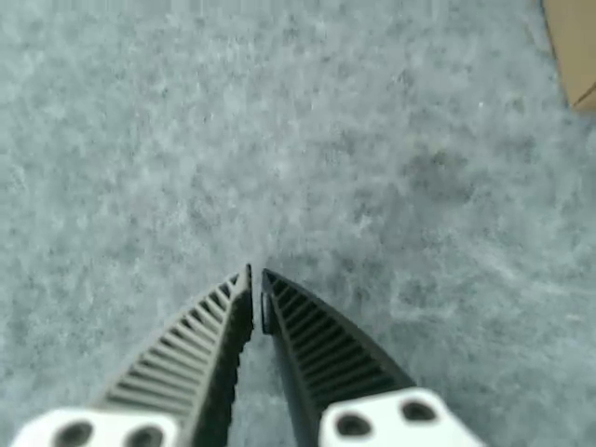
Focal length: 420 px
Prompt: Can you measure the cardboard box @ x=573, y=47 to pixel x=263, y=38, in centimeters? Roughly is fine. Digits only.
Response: 14

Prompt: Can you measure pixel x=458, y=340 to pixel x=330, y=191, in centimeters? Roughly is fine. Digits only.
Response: 8

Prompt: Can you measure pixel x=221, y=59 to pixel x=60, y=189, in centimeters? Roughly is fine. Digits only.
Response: 9

